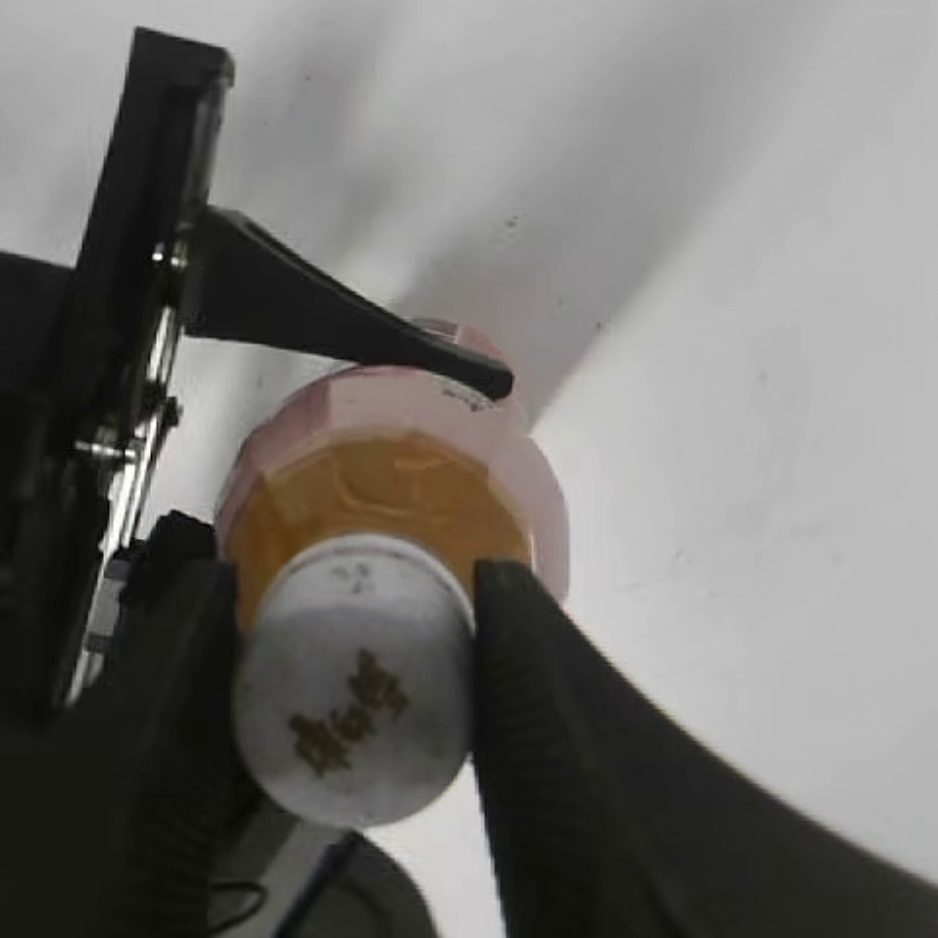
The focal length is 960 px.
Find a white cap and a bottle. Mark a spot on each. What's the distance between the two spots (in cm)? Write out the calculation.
White cap: at (352, 692), depth ≈ 10.5 cm
Bottle: at (391, 477), depth ≈ 14.1 cm
Offset across the image ≈ 2.2 cm
Depth offset = 14.1 − 10.5 = 3.6 cm
Straight-line distance = √(offset across the image² + depth offset²) = √(2.2² + 3.6²) = 4.2 cm
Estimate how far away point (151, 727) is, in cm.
8.2
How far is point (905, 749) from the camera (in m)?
0.320
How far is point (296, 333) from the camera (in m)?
0.185
